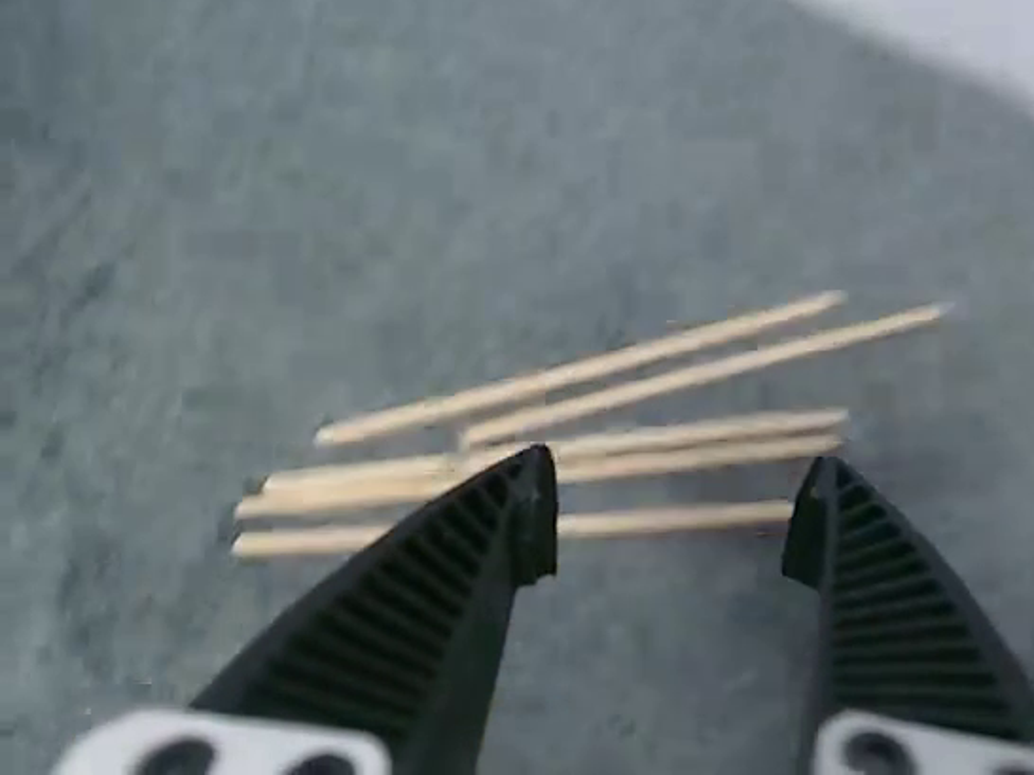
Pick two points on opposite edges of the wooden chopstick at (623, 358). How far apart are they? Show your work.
Actual span ≈ 18.8 cm
Endpoints: (317, 440), (839, 302)
Span in the image = √((839 − 317)² + (440 − 302)²) = 540 px
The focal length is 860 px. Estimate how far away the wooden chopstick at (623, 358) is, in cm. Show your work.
Depth = focal length × actual span / span in the image = 860 × 18.8 / 540 = 29.9 cm
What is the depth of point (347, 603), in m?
0.095
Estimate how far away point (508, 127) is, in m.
0.319
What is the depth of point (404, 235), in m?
0.296
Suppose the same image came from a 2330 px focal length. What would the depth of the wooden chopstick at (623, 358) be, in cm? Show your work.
Depth = focal length × actual span / span in the image = 2330 × 18.8 / 540 = 81.1 cm
